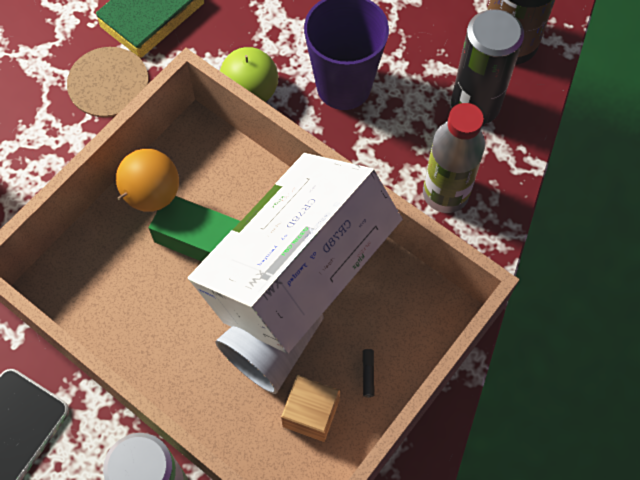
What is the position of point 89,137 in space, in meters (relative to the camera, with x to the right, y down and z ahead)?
(-0.241, -0.107, 1.015)

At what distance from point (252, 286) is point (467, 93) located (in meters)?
0.324

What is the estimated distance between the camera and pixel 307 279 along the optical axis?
0.816 metres

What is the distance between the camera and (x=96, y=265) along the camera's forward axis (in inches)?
37.56

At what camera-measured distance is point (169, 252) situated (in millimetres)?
960

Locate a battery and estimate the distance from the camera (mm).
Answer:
(368, 373), 900 mm

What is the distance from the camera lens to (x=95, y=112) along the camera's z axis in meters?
1.023

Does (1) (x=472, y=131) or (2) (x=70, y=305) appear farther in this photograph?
(2) (x=70, y=305)

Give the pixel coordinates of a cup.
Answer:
(345, 42)

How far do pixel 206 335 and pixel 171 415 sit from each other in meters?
0.082

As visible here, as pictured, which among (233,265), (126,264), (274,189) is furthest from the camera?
(126,264)

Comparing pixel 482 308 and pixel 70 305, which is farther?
pixel 70 305

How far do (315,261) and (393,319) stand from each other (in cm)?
14.8

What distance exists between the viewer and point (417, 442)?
34.94 inches

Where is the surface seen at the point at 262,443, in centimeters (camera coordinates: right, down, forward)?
(-5.2, 18.5, 88.4)

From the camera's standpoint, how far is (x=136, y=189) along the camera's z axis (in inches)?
35.32

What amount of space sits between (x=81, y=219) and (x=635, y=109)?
1.429m

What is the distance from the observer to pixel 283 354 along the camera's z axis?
0.857 metres

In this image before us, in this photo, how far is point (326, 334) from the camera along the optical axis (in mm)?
926
